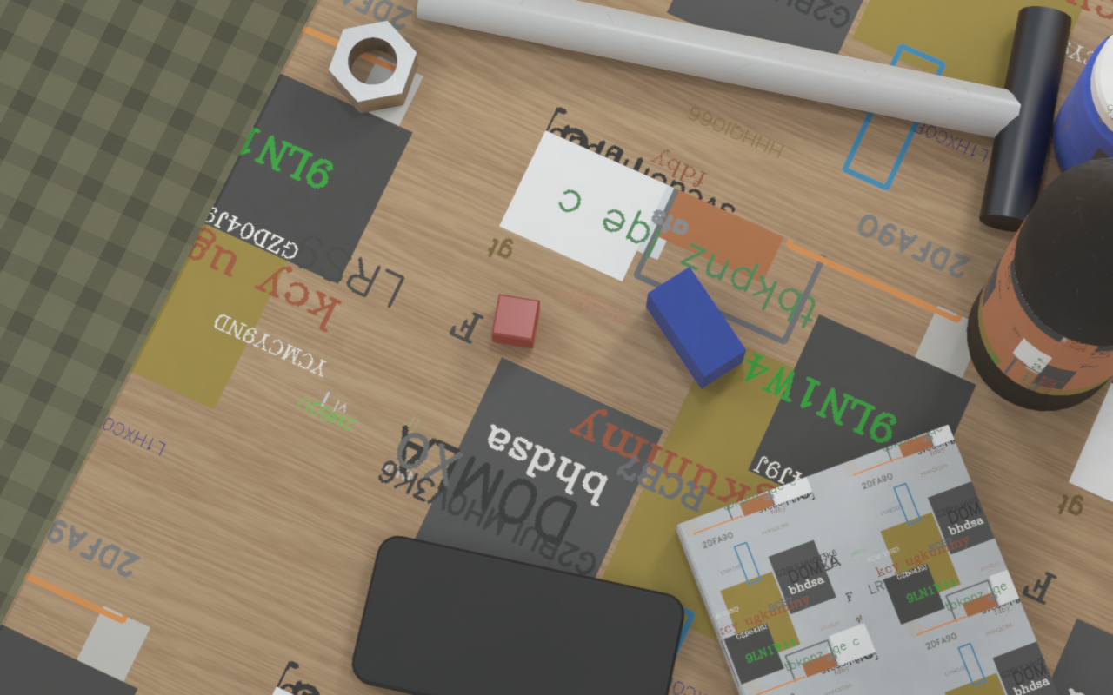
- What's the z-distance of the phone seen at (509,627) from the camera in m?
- 1.38 m.
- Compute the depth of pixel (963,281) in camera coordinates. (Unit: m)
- 1.42 m.
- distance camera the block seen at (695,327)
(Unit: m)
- 1.39 m.
